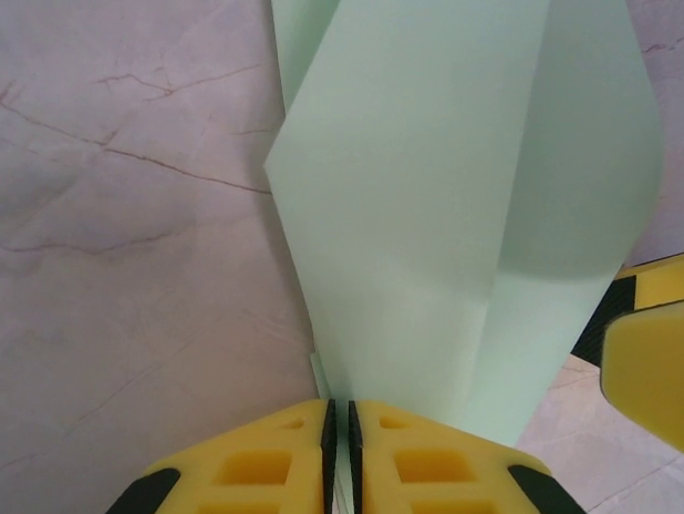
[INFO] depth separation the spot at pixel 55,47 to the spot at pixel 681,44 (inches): 3
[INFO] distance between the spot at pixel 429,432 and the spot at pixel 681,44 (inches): 6
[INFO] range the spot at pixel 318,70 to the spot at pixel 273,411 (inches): 3
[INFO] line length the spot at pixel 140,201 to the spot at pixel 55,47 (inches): 1
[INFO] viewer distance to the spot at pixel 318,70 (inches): 3
